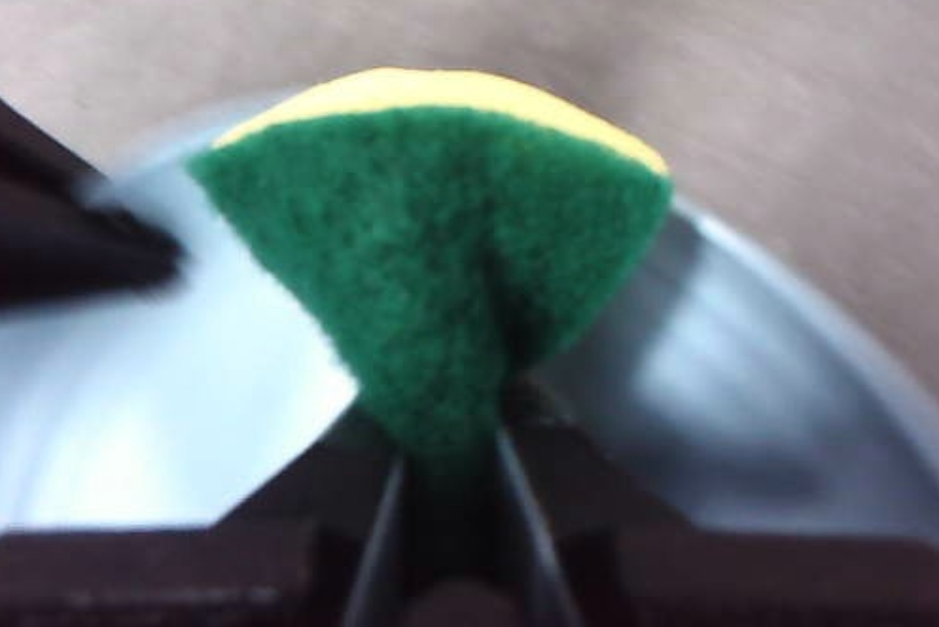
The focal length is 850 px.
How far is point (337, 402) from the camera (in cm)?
25.6
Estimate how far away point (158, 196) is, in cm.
22.0
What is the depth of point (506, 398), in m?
0.109
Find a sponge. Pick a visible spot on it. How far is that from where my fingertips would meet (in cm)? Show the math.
Where the fingertips would meet: pixel (447, 365), depth ≈ 13.4 cm
Sponge: pixel (453, 216), depth ≈ 9.5 cm
Forward = object depth - fingertip depth = 9.5 - 13.4 = -3.9 cm
Right of the fingertips ≈ 0.1 cm
Down from the fingertips ≈ -2.4 cm
Straight-line distance = √(forward² + right² + down²) = √((-3.9)² + 0.1² + (-2.4)²) = 4.6 cm
